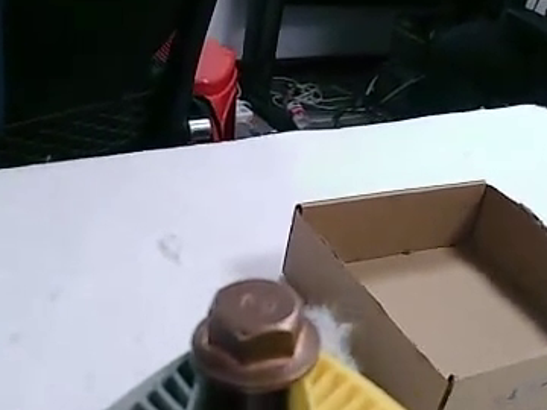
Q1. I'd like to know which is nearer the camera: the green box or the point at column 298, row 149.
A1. No green box in view.

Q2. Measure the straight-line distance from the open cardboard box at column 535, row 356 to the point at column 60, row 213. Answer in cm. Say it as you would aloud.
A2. Thirty-four centimetres.

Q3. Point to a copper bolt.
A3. column 254, row 327

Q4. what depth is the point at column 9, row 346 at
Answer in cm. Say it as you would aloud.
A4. Thirty-eight centimetres.

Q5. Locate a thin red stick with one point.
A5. No thin red stick in this image.

